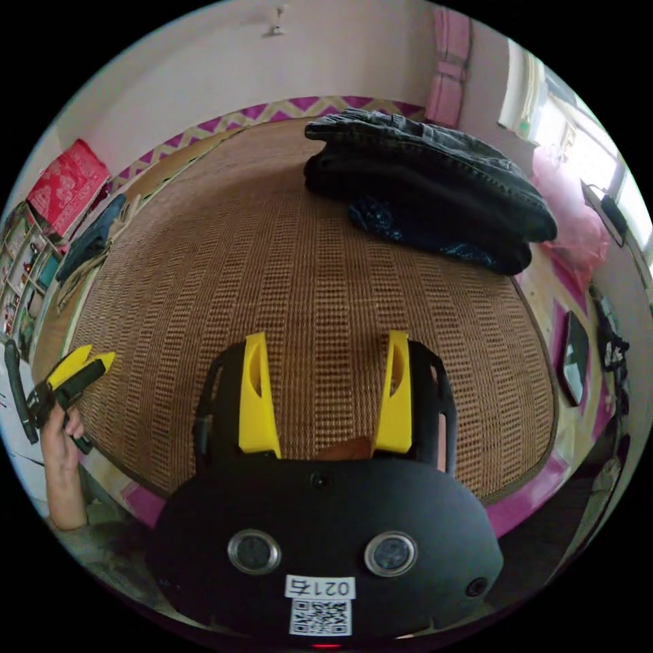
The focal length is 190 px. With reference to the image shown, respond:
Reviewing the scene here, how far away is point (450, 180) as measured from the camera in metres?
0.18

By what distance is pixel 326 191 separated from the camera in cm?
26.6

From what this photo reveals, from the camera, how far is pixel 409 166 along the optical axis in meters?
0.20
